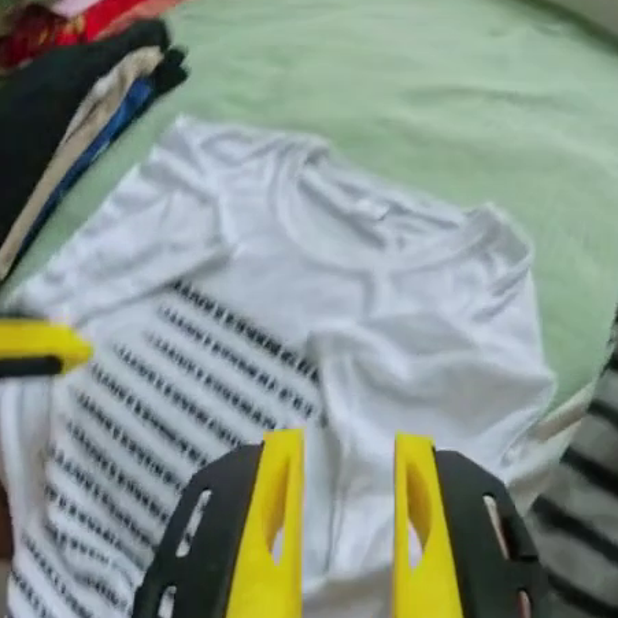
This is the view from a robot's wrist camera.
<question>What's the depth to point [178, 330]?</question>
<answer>Approx. 33.3 cm</answer>
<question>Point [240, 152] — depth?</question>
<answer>Approx. 43.4 cm</answer>
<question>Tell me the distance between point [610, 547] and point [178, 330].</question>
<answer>Approx. 36.5 cm</answer>
